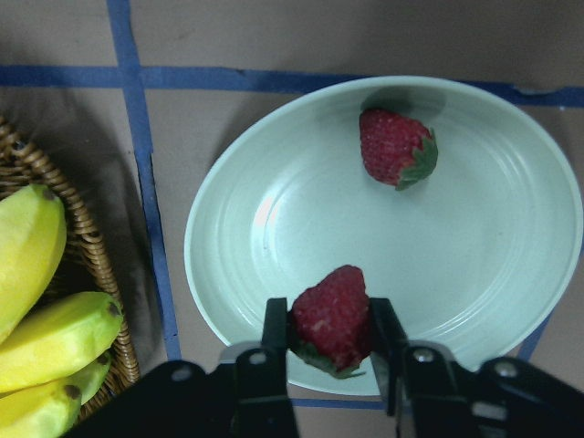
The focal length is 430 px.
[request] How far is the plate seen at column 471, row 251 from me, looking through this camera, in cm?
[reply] The plate seen at column 471, row 251 sits about 23.1cm away.
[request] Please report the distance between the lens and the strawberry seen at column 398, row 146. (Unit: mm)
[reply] Looks like 176mm.
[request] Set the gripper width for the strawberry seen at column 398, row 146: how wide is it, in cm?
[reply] It's about 3.1cm across.
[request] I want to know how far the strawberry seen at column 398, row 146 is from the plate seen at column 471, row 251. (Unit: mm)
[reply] ~90mm
